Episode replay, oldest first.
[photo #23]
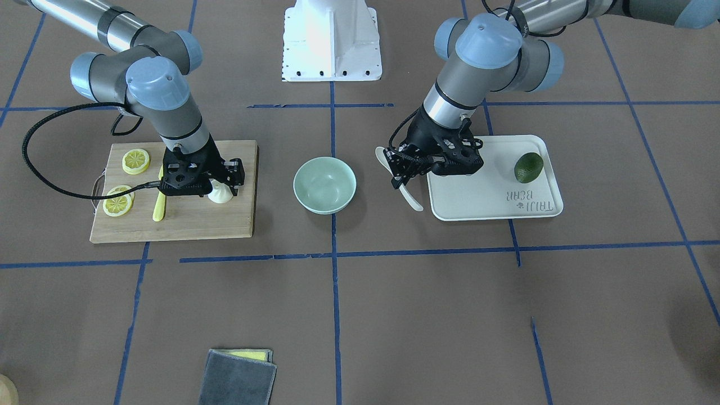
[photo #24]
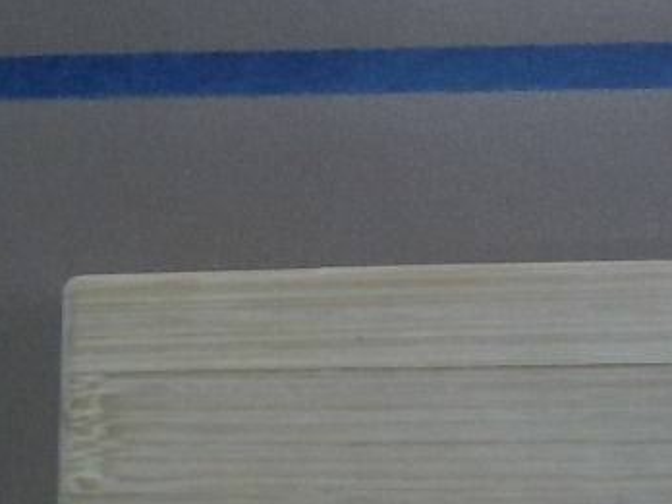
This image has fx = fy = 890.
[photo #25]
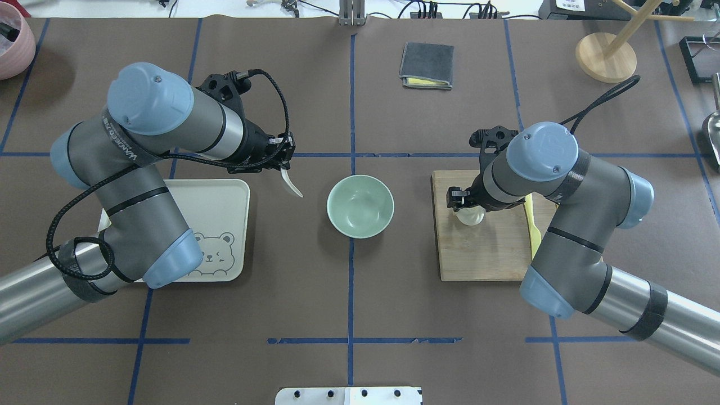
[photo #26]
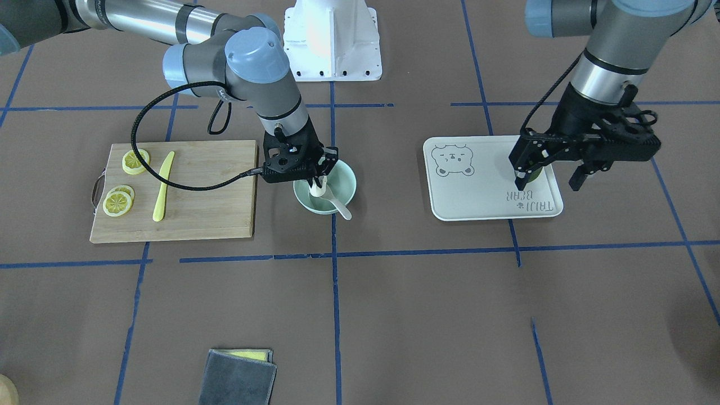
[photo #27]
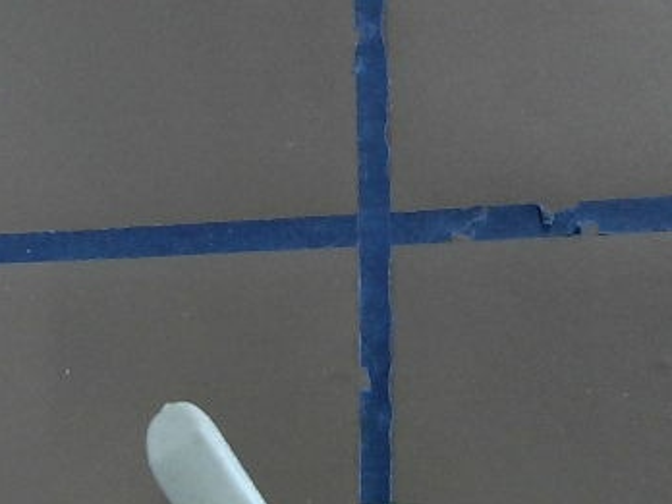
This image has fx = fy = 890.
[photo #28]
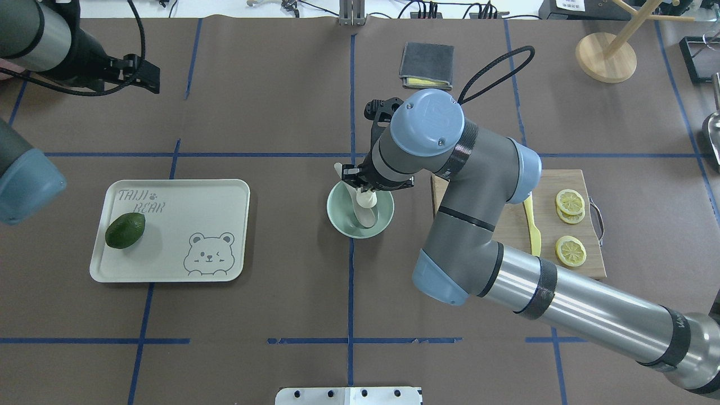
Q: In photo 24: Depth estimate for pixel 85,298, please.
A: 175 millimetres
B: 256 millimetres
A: A
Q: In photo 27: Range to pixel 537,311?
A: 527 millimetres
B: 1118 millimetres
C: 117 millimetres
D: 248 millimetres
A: D
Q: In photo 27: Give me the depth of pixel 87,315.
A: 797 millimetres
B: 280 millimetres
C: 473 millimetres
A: B
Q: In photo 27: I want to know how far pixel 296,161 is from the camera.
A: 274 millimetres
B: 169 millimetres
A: A
